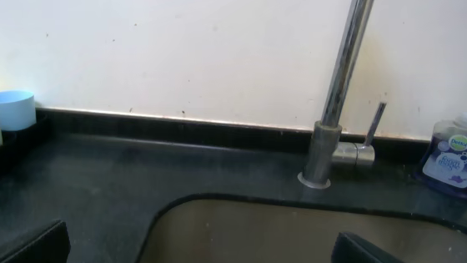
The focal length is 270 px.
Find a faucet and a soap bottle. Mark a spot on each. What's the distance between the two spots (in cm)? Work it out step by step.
Faucet: pixel (330, 150), depth ≈ 36.9 cm
Soap bottle: pixel (444, 166), depth ≈ 38.2 cm
Gap in the image plane ≈ 16.9 cm
Depth gap = 38.2 - 36.9 = 1.3 cm
Distance = sqrt(gap in the image plane^2 + depth gap^2) = sqrt(16.9^2 + 1.3^2) = 16.9 cm
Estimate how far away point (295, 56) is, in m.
0.45
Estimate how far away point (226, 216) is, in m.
0.35
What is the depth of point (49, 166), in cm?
42.3
